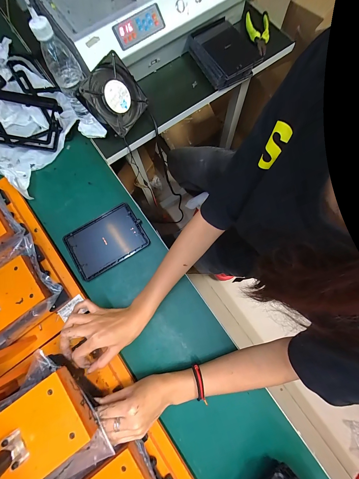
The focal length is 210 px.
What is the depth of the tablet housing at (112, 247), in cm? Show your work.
Edge pixels: (72, 259), (140, 221)
Actual size: about 17.6 cm
Size in the image = sqrt((140 - 72)^2 + (259 - 221)^2) = 78 px
Distance = focal length * actual size / size in the image = 210 * 17.6 / 78 = 47.4 cm
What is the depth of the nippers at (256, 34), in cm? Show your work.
Edge pixels: (263, 13), (264, 55)
Actual size: about 10.8 cm
Size in the image = sqrt((264 - 263)^2 + (55 - 13)^2) = 42 px
Distance = focal length * actual size / size in the image = 210 * 10.8 / 42 = 54.0 cm
